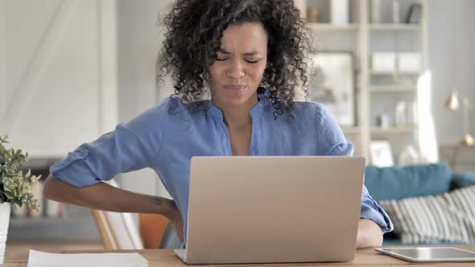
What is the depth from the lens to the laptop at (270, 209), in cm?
219.6
